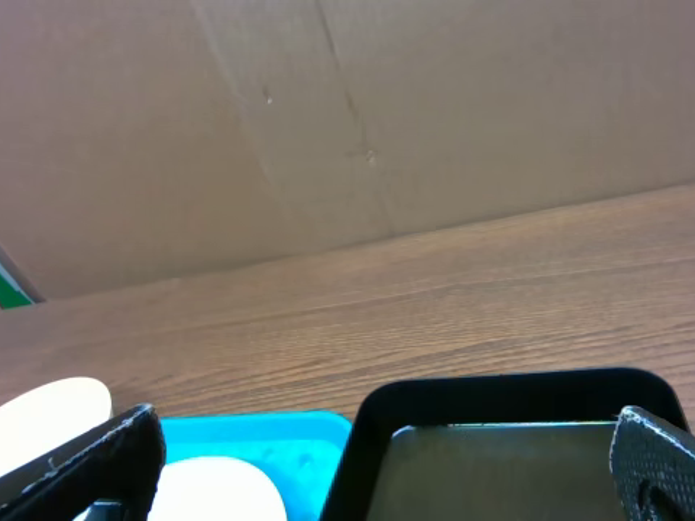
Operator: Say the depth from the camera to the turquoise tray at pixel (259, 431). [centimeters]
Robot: 38.0 cm.
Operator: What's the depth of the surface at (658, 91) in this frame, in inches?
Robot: 19.2 in.
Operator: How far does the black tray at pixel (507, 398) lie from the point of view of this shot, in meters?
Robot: 0.301 m.
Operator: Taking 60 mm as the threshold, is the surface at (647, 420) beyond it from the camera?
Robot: Yes.
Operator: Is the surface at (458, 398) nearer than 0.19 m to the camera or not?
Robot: No.
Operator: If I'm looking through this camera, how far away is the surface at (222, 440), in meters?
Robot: 0.394 m.
